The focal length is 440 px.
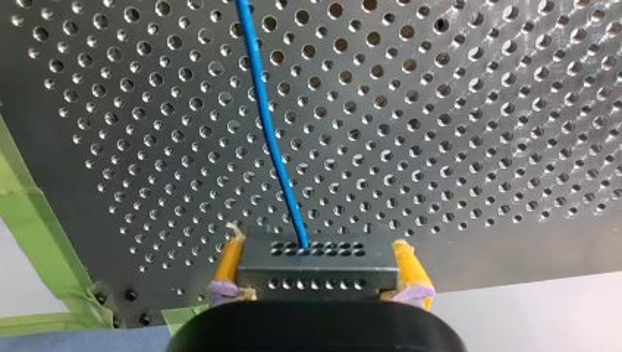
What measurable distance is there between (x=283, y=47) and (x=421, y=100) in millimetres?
94

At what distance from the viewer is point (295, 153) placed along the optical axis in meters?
0.31

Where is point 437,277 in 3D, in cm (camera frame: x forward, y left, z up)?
(36.5, -10.3, -7.4)

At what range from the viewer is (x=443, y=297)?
0.38 metres

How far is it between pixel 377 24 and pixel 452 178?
12.1 cm

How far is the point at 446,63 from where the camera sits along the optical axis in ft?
0.90

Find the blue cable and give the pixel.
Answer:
[272, 147]

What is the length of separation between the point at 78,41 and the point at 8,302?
10.61 inches

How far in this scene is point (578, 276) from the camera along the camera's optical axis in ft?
1.18

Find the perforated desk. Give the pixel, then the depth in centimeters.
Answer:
[476,147], 30.2 centimeters

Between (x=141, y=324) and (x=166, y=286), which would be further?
(x=141, y=324)

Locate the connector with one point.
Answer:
[316, 269]

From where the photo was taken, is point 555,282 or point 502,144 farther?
point 555,282

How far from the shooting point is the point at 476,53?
0.898ft

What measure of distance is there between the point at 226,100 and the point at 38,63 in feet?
0.39

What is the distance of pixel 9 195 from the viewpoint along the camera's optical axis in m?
0.34

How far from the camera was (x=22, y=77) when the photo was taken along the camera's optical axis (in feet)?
0.94

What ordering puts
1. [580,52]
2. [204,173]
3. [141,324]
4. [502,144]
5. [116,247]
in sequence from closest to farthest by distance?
[580,52] < [502,144] < [204,173] < [116,247] < [141,324]

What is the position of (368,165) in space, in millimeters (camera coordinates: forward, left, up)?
(312, -40, 17)

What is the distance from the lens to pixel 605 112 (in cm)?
28.6
